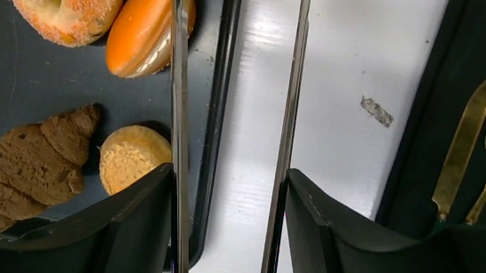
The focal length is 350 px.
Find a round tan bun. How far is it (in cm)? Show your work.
Position in the image: (134, 148)
Edges: (99, 171), (160, 136)
Span in the image = sqrt((160 - 99)**2 + (171 - 136)**2) = 70 px
True span ~ 5.5 cm
Distance = focal length * true span / span in the image = 350 * 5.5 / 70 = 27.5 cm
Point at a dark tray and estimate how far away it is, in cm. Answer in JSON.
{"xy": [18, 79], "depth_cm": 30.0}
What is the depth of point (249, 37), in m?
0.268
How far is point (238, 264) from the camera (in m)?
0.326
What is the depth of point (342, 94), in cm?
27.1
